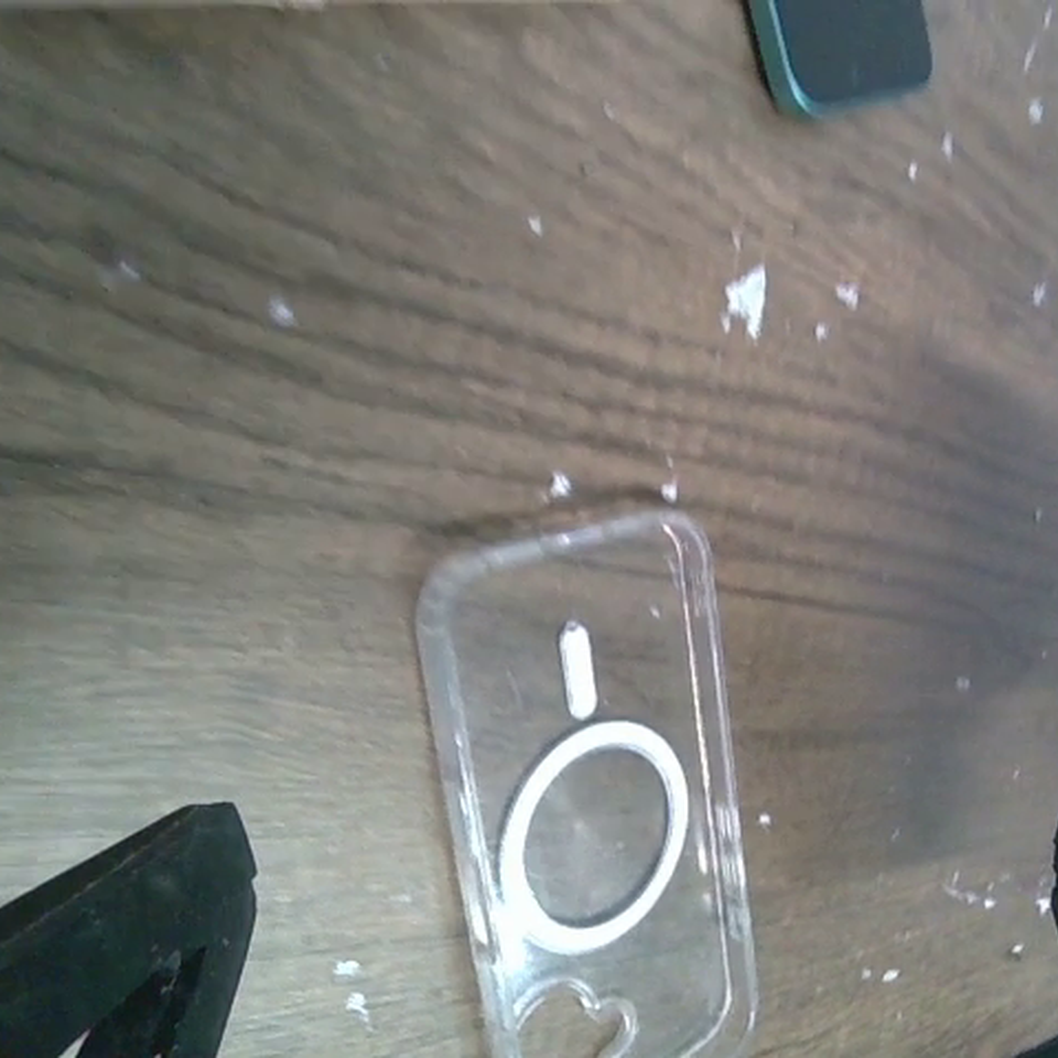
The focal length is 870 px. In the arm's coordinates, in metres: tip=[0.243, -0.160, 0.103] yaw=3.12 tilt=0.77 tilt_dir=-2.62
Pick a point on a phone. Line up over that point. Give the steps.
Phone: at (836, 56)
Where the gripper would land: (340, 692)
Offset right in the picture: about 0.134 m
Offset up in the picture: about 0.155 m
Picture right, in the arm's axes = (cos(yaw), sin(yaw)) = (cos(3.12), sin(3.12)) = (-1.000, 0.022)
Picture up, in the arm's axes = (-sin(yaw), cos(yaw)) = (-0.022, -1.000)
Move = offset right * picture right + offset up * picture up = 0.134 * (-1.000, 0.022) + 0.155 * (-0.022, -1.000) = (-0.137, -0.152) m
New position = tip + move = (0.243, -0.160) + (-0.137, -0.152) = (0.106, -0.312) m
Length of the move = sqrt((-0.137)^2 + (-0.152)^2) = 0.205 m
Lined up before moving (within 0.02 m)? 0.205 >= 0.02, so no
